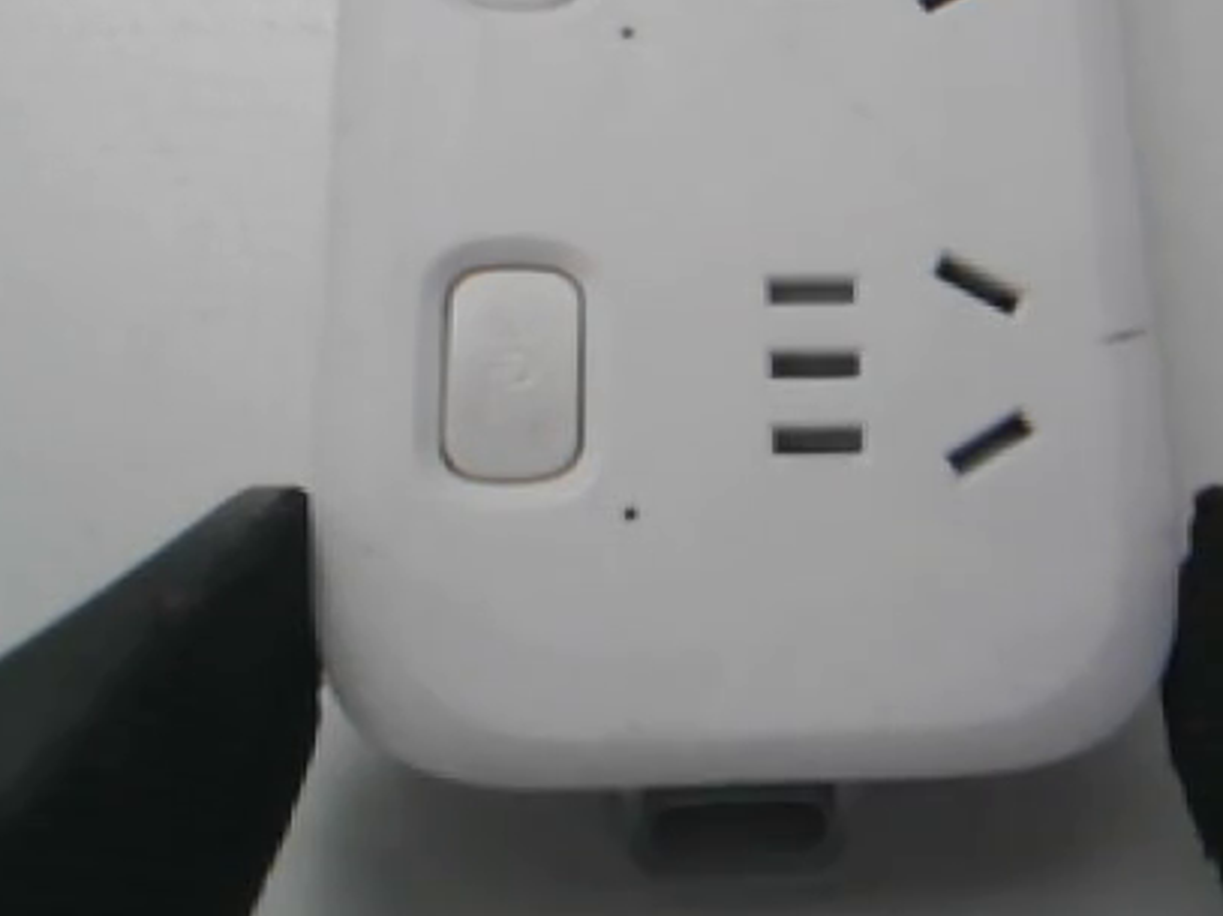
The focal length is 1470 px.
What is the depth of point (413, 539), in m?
0.12
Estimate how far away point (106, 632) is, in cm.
9.3
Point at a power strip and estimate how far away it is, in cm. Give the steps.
Location: (743, 409)
Edge pixels: (335, 196), (1134, 196)
Size in pixels = 1134 - 335 = 799 px
Actual size: about 7.0 cm
Distance from the camera = focal length * actual size / size in pixels = 1470 * 7.0 / 799 = 12.9 cm
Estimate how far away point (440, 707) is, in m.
0.12
